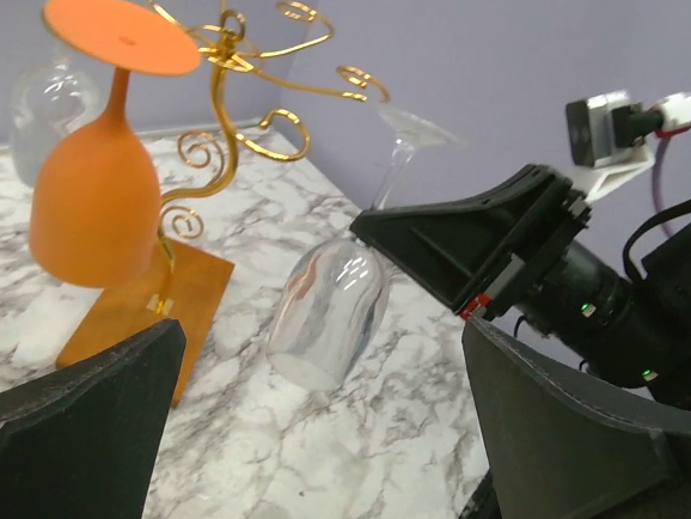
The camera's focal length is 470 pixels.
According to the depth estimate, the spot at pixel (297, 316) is 12 inches from the camera.
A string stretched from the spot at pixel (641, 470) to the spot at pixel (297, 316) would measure 10 inches.
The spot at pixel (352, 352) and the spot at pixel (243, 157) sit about 24 inches from each other.
